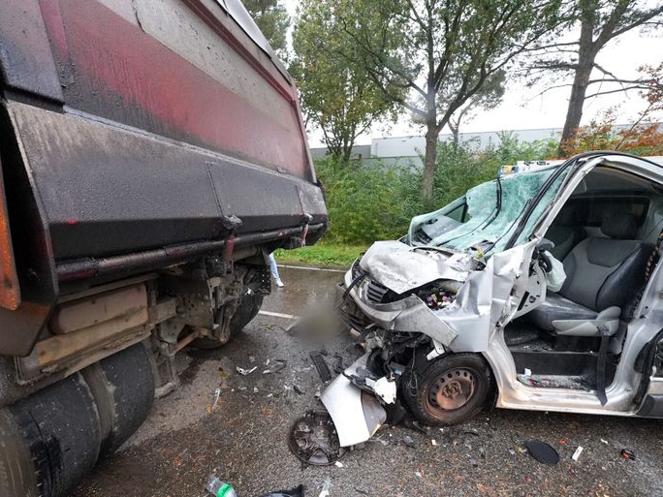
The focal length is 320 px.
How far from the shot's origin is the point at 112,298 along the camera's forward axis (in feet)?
4.70

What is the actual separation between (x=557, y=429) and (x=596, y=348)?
0.72 metres

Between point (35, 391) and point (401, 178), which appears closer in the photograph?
point (35, 391)

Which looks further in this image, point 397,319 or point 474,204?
point 474,204

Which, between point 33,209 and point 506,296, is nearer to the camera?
point 33,209

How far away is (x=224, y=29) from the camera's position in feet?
7.05

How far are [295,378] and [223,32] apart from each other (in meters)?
2.86

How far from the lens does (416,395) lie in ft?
7.51

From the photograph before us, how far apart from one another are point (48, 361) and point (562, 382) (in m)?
3.26

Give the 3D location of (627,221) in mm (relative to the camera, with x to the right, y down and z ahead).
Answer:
(2685, -246, 2950)

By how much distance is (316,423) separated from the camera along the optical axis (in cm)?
240

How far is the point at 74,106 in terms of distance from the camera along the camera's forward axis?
1.10 meters

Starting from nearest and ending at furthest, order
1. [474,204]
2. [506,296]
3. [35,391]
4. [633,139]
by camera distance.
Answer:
[35,391]
[506,296]
[474,204]
[633,139]

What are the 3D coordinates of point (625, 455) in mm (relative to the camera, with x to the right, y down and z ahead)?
(2078, 1467, 2297)

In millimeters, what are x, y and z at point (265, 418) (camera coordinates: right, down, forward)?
(-527, 1341, 2495)

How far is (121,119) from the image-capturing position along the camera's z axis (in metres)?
1.28

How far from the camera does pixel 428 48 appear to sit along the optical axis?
7530 millimetres

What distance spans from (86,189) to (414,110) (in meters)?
8.89

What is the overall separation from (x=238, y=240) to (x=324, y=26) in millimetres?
9484

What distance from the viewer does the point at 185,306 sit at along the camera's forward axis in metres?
2.08

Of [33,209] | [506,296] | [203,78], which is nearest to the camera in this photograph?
[33,209]

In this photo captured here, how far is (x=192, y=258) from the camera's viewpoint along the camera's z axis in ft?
4.85

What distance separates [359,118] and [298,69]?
11.5 ft
